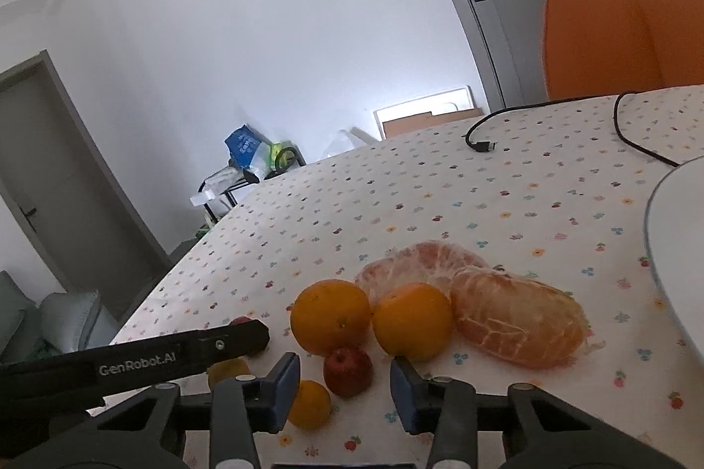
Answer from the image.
Ignore everything else; how wide is the small red fruit @ [348, 372] in millimeters? Format: JSON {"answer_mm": 24}
